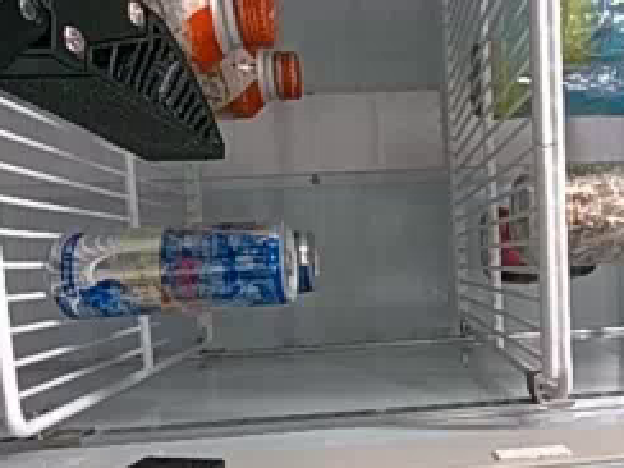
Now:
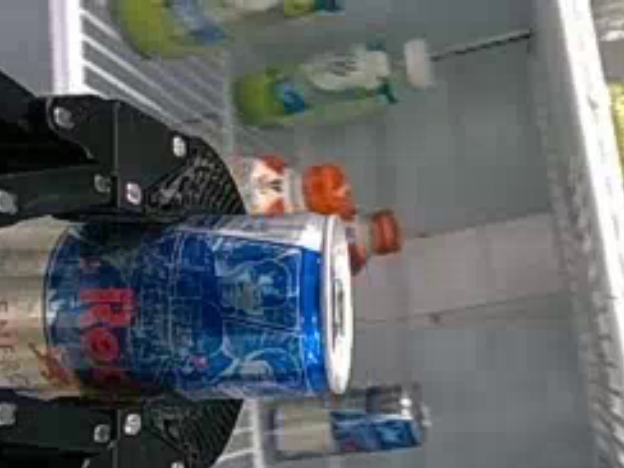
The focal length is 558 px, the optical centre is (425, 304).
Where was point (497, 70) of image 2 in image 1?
out of view
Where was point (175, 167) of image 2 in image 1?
moved
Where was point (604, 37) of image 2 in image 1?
out of view
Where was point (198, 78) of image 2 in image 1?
out of view
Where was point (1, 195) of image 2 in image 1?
moved
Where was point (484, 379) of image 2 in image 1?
[360, 243]
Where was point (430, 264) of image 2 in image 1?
[316, 124]
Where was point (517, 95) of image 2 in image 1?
out of view
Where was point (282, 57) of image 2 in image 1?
out of view
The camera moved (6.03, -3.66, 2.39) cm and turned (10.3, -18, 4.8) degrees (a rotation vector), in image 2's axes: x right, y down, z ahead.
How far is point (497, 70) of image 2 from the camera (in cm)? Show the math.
In image 1: out of view, so can't triangulate
Depth ~ 61.6 cm
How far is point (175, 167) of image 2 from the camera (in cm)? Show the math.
In image 1: it moved, so can't triangulate
Depth ~ 14.8 cm
